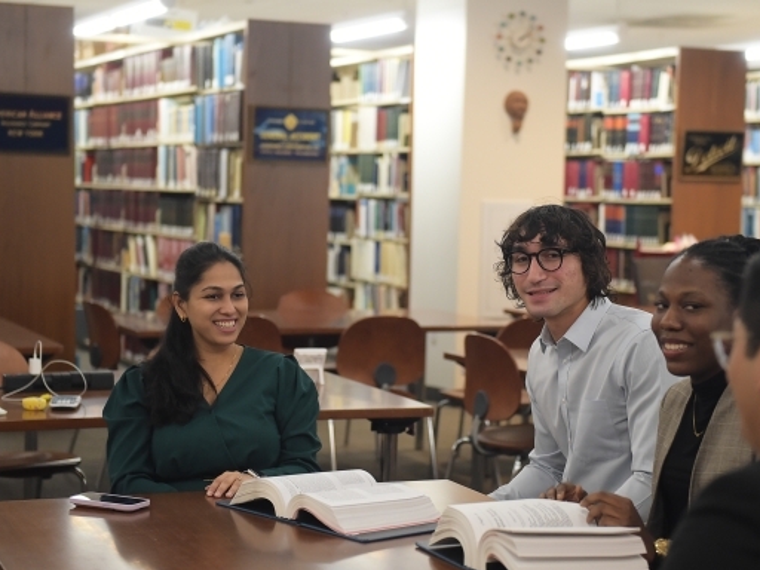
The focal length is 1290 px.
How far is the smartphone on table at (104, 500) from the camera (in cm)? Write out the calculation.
Edges: (69, 497), (148, 506)
Real span ≈ 15.8 cm
Span in the image = sqrt((148 - 69)^2 + (506 - 497)^2) = 80 px
Depth = focal length * real span / span in the image = 1290 * 15.8 / 80 = 254.8 cm
